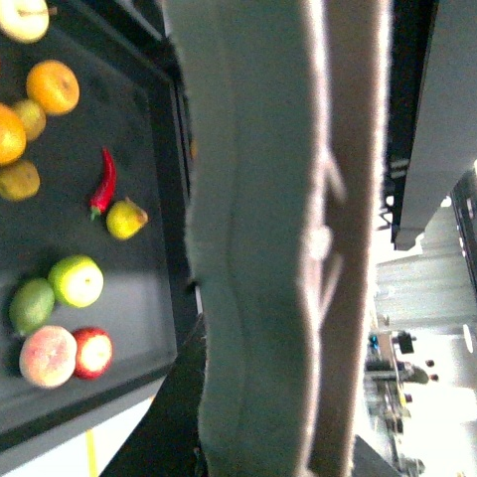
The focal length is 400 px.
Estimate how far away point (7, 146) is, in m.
0.504
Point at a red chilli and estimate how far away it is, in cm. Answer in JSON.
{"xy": [99, 203], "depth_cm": 71.8}
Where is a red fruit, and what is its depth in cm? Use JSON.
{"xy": [94, 348], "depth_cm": 59.9}
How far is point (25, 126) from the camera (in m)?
0.572
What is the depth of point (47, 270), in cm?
61.5
